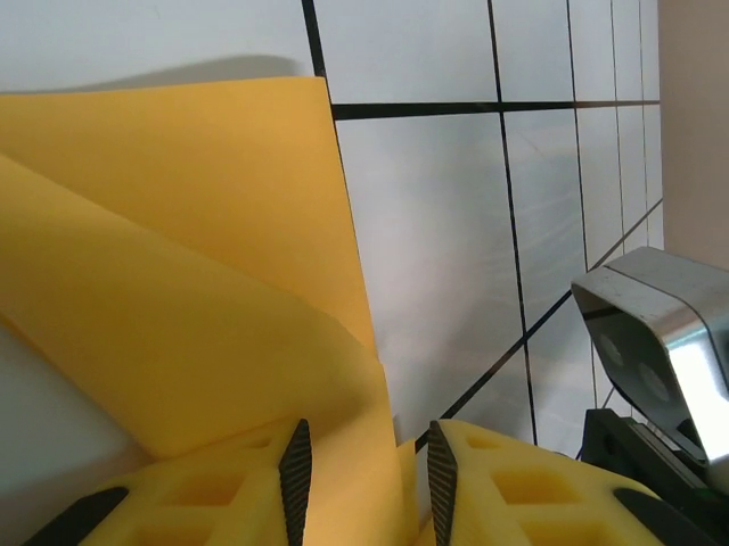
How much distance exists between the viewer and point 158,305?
71 mm

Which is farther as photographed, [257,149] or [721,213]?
[721,213]

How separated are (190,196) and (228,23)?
0.122 ft

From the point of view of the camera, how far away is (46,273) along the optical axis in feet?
0.200

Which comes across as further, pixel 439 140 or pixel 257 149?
pixel 439 140

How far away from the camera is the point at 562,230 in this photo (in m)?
0.238

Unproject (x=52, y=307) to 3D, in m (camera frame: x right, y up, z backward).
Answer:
(-0.043, -0.004, -0.062)

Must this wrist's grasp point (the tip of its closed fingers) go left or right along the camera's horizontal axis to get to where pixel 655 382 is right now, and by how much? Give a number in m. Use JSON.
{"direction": "right", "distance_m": 0.070}

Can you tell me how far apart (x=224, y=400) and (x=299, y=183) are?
0.047 metres

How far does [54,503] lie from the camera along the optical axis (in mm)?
68

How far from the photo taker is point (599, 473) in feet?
0.223

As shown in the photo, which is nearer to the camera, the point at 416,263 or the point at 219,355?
the point at 219,355

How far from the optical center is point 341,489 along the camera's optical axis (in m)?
0.104

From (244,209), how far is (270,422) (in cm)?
4.2

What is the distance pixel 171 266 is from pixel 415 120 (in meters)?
0.092

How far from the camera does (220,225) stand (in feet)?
0.275

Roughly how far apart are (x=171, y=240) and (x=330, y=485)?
65 millimetres

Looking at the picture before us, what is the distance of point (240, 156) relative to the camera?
87 mm

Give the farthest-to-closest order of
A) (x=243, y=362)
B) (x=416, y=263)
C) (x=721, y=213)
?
(x=721, y=213), (x=416, y=263), (x=243, y=362)

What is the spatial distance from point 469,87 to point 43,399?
0.155 metres

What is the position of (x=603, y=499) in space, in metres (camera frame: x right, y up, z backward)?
(0.033, -0.031, -0.061)

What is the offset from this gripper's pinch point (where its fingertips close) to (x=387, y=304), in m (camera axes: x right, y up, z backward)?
(0.006, 0.026, -0.034)

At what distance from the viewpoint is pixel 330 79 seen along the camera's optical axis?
0.361ft

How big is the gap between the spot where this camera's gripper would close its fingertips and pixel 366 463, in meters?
0.019

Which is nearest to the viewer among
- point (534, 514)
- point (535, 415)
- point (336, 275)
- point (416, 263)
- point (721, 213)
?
point (534, 514)

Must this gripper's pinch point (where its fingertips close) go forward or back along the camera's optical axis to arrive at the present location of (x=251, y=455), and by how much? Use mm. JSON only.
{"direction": "back", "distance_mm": 20}

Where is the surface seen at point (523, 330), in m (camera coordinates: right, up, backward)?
(0.072, -0.025, -0.202)
